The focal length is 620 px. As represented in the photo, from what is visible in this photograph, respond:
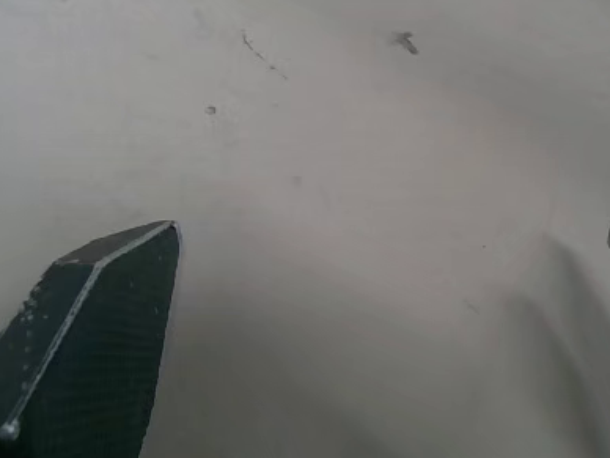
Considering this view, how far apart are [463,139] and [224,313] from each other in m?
0.063

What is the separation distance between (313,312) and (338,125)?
45 millimetres

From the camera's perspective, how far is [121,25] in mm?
148

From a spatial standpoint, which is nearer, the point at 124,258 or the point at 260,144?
the point at 124,258

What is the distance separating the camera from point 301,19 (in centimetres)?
15.2

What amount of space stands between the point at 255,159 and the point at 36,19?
0.068 meters

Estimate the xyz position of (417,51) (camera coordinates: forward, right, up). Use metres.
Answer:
(0.147, 0.027, 0.043)

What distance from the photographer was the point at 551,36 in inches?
5.89

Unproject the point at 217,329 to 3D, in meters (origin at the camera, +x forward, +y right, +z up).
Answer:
(0.102, -0.014, -0.016)

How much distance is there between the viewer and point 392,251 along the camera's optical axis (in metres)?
0.113

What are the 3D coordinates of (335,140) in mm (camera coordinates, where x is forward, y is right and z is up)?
(129, 7, 18)

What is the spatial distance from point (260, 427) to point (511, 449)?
0.038 meters

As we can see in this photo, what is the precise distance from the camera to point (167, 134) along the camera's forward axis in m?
0.128

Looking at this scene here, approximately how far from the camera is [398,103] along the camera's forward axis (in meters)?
0.136

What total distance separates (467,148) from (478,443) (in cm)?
6.1

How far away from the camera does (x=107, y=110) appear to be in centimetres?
13.1

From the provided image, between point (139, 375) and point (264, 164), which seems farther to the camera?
point (264, 164)

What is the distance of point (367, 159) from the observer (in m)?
0.126

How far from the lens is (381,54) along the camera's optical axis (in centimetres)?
14.6

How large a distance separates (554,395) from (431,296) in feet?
0.083

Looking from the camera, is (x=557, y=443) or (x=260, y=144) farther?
(x=260, y=144)
